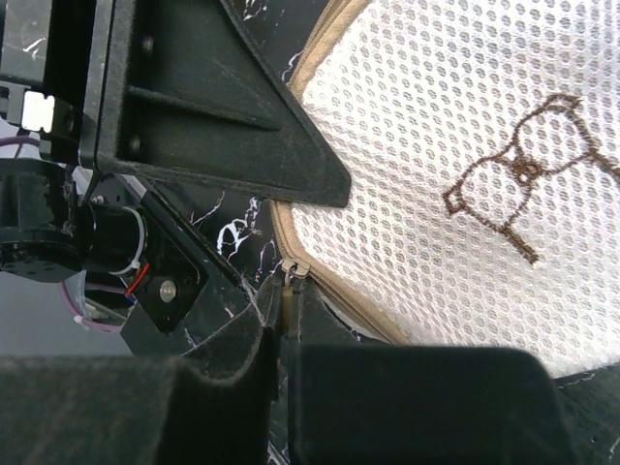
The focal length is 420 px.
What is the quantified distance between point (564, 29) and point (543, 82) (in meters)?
0.016

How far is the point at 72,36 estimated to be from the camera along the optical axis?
113 mm

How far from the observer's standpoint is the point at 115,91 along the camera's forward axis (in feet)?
0.380

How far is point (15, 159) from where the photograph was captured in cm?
29.8

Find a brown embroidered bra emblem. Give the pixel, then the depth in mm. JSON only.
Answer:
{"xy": [529, 178], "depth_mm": 131}

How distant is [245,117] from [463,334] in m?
0.102

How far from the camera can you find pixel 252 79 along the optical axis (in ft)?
0.446

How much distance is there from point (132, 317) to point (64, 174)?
0.150 m

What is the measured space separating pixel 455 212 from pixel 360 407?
0.118 meters

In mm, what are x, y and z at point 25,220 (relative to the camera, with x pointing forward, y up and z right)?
(289, 8, -197)

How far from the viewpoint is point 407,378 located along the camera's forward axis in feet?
0.105

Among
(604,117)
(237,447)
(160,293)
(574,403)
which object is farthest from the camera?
(160,293)

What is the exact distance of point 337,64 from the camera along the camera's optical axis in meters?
0.145

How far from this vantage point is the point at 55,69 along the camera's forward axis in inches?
4.31

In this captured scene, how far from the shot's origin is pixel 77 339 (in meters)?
0.443

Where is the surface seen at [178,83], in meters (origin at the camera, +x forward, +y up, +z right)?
(0.130, 0.046, -0.041)

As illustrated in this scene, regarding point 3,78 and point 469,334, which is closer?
point 3,78
